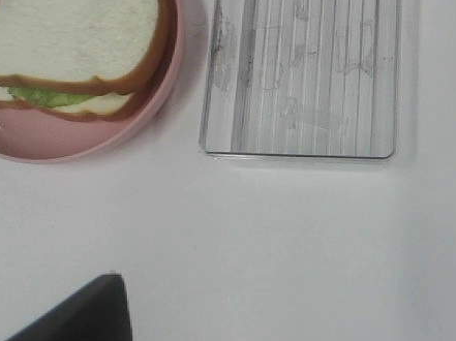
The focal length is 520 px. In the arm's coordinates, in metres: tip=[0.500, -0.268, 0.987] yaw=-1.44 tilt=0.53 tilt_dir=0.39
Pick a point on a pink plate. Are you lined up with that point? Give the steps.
Pink plate: at (29, 135)
Going straight down, the gripper lands at: (347, 264)
Gap right in the picture ≈ -0.252 m
Gap up in the picture ≈ 0.100 m
Picture right, in the arm's axes = (cos(yaw), sin(yaw)) = (cos(-1.44), sin(-1.44)) = (0.130, -0.991)
Picture up, in the arm's axes = (-sin(yaw), cos(yaw)) = (0.991, 0.130)
Move = gap right × picture right + gap up × picture up = -0.252 × (0.130, -0.991) + 0.100 × (0.991, 0.130) = (0.066, 0.263) m
New position = tip + move = (0.500, -0.268) + (0.066, 0.263) = (0.566, -0.005) m
Distance to move = √(0.066² + 0.263²) = 0.271 m
Lined up (within 0.02 m)? 0.271 ≥ 0.02, so no
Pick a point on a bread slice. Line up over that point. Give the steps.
Bread slice: at (78, 27)
Going straight down, the gripper lands at: (347, 264)
Gap right in the picture ≈ -0.191 m
Gap up in the picture ≈ 0.168 m
Picture right, in the arm's axes = (cos(yaw), sin(yaw)) = (cos(-1.44), sin(-1.44)) = (0.130, -0.991)
Picture up, in the arm's axes = (-sin(yaw), cos(yaw)) = (0.991, 0.130)
Move = gap right × picture right + gap up × picture up = -0.191 × (0.130, -0.991) + 0.168 × (0.991, 0.130) = (0.142, 0.211) m
New position = tip + move = (0.500, -0.268) + (0.142, 0.211) = (0.642, -0.057) m
Distance to move = √(0.142² + 0.211²) = 0.254 m
Lined up before moving (within 0.02 m)? 0.254 ≥ 0.02, so no
